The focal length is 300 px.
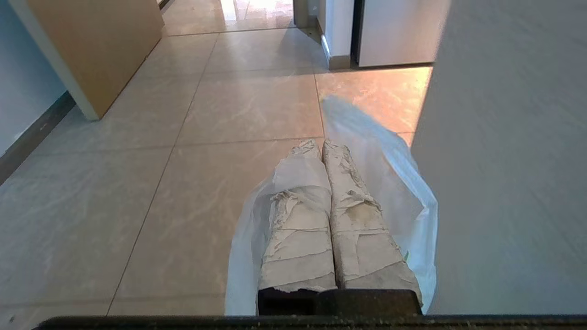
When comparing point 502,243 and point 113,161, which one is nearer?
point 502,243

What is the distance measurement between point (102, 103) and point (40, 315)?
3.146 feet

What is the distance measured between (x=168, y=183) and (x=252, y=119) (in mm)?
453

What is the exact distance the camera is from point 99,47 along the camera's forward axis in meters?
1.38

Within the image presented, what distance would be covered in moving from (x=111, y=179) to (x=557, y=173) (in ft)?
4.03

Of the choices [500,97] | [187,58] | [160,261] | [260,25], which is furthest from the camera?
[260,25]

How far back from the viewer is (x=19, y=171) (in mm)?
1143

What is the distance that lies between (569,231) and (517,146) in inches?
2.63

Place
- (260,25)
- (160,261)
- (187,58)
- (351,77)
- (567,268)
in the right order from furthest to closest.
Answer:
1. (260,25)
2. (187,58)
3. (351,77)
4. (160,261)
5. (567,268)

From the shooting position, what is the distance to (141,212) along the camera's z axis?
3.190ft

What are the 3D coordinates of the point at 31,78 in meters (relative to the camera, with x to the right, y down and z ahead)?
(-1.124, -0.379, 1.265)

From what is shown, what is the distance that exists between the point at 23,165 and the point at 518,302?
1.56 metres

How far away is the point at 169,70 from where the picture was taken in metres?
1.71

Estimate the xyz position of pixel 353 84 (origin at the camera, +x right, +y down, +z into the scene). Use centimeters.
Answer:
(30.0, -41.6, 149.1)

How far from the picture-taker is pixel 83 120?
4.506ft

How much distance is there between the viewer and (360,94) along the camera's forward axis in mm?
1416

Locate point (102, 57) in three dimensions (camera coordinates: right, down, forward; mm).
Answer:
(-910, -517, 1397)

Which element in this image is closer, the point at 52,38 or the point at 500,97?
the point at 500,97

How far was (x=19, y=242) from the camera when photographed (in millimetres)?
907

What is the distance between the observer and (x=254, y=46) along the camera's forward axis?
74.23 inches

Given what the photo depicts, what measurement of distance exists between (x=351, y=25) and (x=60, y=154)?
142.0 cm

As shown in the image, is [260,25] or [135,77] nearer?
[135,77]

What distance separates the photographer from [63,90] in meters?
1.44
